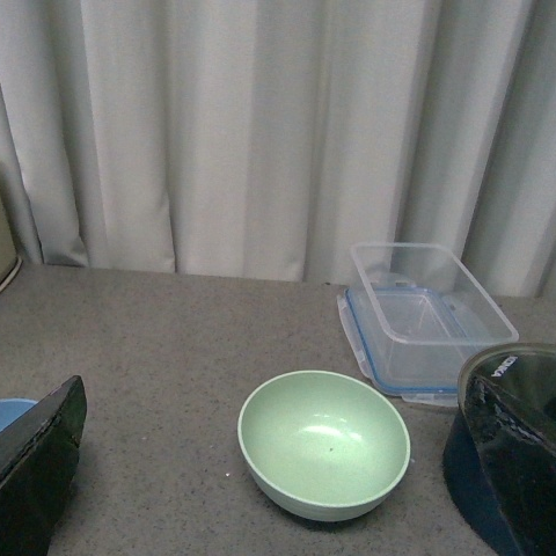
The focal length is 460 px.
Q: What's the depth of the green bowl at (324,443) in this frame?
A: ~16.4 inches
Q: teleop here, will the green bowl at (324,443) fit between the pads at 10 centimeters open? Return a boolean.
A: false
